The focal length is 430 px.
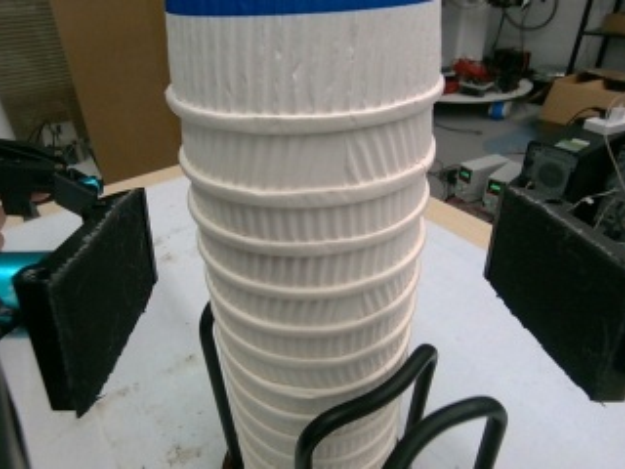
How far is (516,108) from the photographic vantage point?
3018 mm

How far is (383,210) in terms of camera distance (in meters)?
0.116

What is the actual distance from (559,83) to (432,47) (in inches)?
108.54

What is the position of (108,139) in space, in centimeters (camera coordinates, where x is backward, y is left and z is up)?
(-180.3, 89.6, 41.5)

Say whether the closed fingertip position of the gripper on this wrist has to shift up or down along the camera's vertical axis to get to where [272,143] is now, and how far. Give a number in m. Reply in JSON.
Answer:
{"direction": "up", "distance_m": 0.028}

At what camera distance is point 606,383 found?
0.248 feet

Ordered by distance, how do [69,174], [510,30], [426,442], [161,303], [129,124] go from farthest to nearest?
1. [510,30]
2. [129,124]
3. [161,303]
4. [69,174]
5. [426,442]

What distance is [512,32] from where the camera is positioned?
3.333 m

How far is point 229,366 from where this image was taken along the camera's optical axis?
16.5 cm

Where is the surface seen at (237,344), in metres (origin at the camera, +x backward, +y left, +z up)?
(-0.146, 0.026, -0.038)

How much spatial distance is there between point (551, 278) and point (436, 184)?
1.943 meters

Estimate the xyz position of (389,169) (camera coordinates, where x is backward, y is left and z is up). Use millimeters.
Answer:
(-109, -19, 17)

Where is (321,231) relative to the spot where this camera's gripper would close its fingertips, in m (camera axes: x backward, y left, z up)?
(-0.001, 0.000, 0.007)

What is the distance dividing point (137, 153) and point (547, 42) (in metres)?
2.985

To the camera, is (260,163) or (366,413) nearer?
(260,163)

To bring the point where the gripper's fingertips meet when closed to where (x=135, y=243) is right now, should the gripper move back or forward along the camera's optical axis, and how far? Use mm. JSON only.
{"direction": "back", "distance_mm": 20}

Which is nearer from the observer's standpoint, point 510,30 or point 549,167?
point 549,167

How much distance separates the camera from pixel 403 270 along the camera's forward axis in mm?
132

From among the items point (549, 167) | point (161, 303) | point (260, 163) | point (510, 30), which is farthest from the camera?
point (510, 30)

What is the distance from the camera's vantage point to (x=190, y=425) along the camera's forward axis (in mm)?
275

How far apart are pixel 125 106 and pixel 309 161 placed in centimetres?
193.8

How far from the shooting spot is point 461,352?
1.068 ft

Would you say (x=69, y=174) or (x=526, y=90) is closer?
(x=69, y=174)

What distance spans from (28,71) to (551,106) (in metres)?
3.163

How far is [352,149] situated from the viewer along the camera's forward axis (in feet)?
0.338

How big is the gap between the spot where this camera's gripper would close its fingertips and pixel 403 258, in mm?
32

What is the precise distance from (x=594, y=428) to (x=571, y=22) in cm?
353.1
